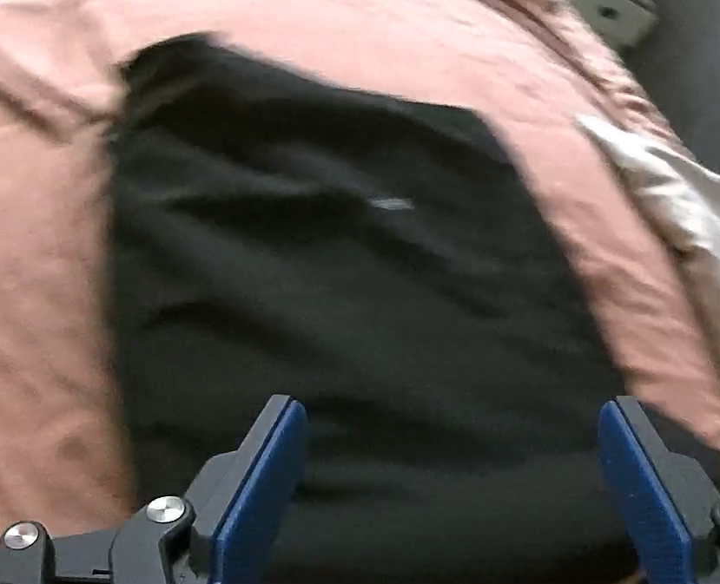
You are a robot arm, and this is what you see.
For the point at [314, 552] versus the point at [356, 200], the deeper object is the point at [356, 200].
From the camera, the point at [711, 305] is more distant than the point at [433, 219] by nine centimetres.
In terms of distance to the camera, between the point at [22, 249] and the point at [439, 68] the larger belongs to the point at [439, 68].
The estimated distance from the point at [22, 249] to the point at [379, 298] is nineteen centimetres.
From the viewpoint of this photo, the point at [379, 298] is twenty-nine centimetres away.
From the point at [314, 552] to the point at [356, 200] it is twenty centimetres.
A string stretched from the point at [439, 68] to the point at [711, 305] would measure thirty-five centimetres.
